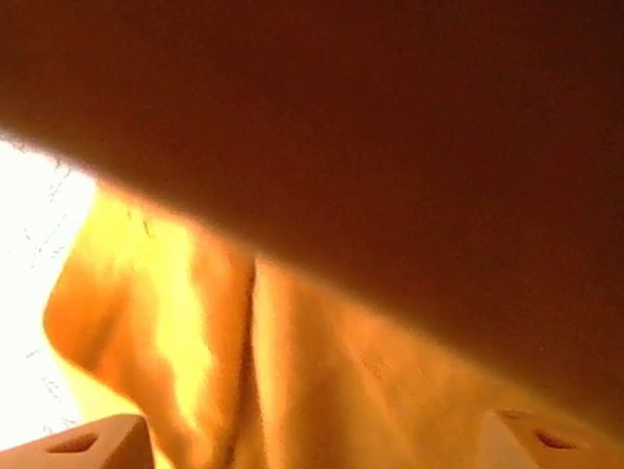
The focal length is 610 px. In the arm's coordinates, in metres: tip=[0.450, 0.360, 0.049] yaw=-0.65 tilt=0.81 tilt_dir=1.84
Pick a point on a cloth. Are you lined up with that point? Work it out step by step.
Cloth: pixel (315, 424)
Where the gripper would land if it went straight down: (420, 397)
Gap right in the picture ≈ -0.024 m
Gap up in the picture ≈ -0.010 m
Picture right, in the arm's axes = (cos(yaw), sin(yaw)) = (cos(-0.65), sin(-0.65)) = (0.796, -0.605)
Picture up, in the arm's axes = (-sin(yaw), cos(yaw)) = (0.605, 0.796)
Move = gap right × picture right + gap up × picture up = -0.024 × (0.796, -0.605) + (-0.010) × (0.605, 0.796) = (-0.025, 0.007) m
Goal = tip + move = (0.450, 0.360) + (-0.025, 0.007) = (0.425, 0.367) m
Distance to move = √((-0.025)² + 0.007²) = 0.026 m
Lined up (within 0.02 m)? 0.026 ≥ 0.02, so no
